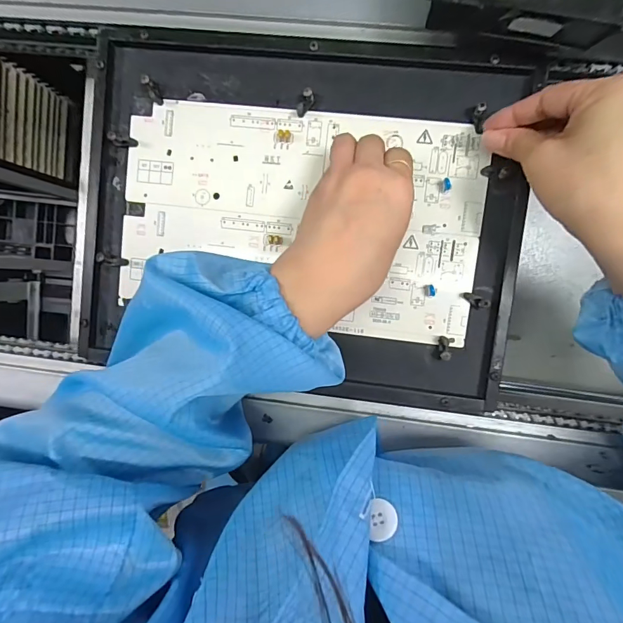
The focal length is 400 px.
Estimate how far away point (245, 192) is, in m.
0.32
